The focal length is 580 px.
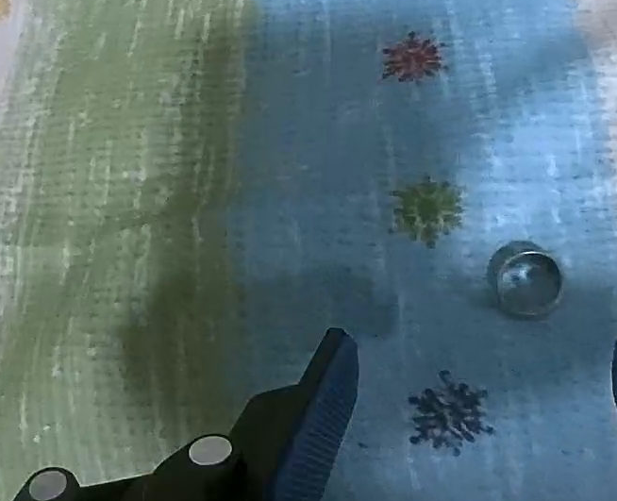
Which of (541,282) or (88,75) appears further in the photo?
(88,75)

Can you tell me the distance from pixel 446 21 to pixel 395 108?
1.56 inches

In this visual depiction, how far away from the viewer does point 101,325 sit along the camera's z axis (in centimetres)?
17.1

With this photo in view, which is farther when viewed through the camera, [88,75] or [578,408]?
[88,75]

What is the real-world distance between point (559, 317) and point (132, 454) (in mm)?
130

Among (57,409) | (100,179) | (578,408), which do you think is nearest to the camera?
(578,408)

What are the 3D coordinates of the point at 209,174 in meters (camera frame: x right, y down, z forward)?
(-0.032, -0.023, 0.182)

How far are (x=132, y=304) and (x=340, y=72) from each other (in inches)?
3.92

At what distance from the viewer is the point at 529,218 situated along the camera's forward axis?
0.520 feet

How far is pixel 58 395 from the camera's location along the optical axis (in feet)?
0.55

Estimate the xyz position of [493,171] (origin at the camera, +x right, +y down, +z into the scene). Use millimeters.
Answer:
(55, -23, 164)

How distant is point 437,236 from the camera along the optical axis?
162 millimetres

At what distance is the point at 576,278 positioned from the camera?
0.15m

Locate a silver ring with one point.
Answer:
(524, 282)

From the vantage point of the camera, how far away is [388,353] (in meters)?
0.16

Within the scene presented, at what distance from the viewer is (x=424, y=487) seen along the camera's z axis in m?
0.14

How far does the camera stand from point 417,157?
171 millimetres
